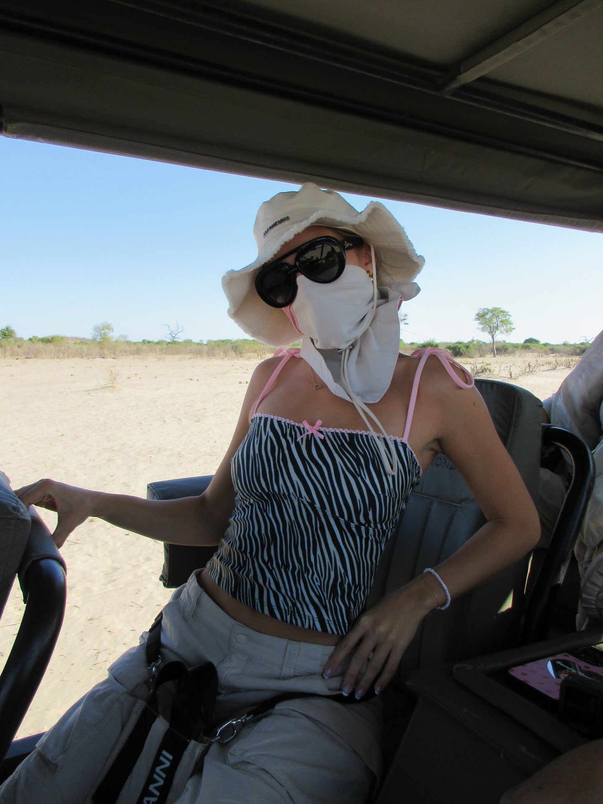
the black oversized sunglasses @ <308, 264> observed depth	87.8 cm
the seat backrest @ <451, 529> observed depth	93.4 cm
the white bucket hat @ <293, 223> observed depth	89.7 cm
pixel <518, 519> observed depth	82.0 cm
pixel <601, 472> observed depth	97.6 cm
pixel <580, 406> observed depth	116.0 cm
